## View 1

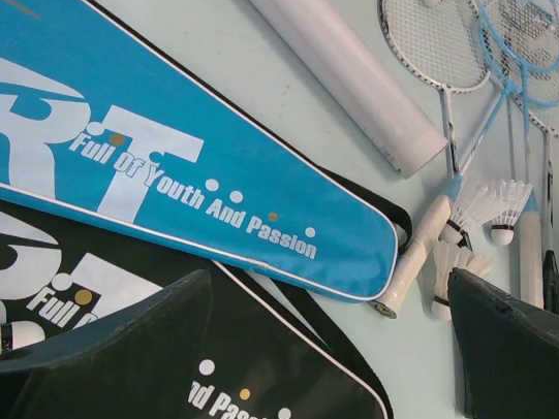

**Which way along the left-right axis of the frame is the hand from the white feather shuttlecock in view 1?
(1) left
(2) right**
(1)

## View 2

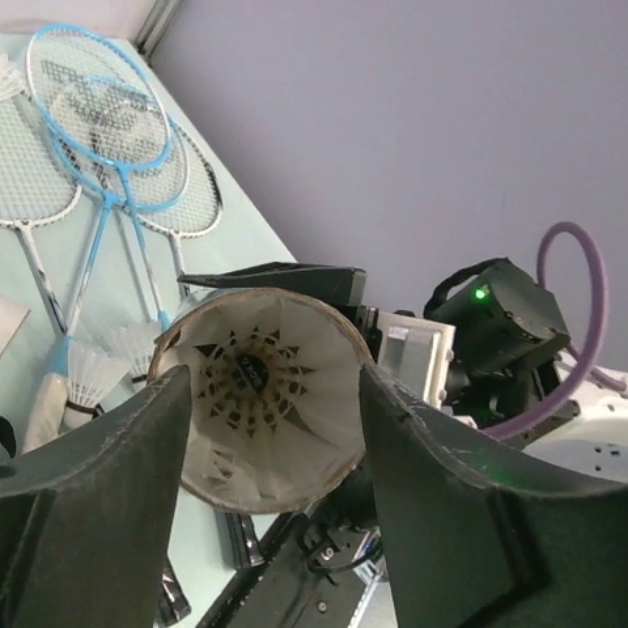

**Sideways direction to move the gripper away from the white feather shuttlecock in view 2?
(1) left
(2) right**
(2)

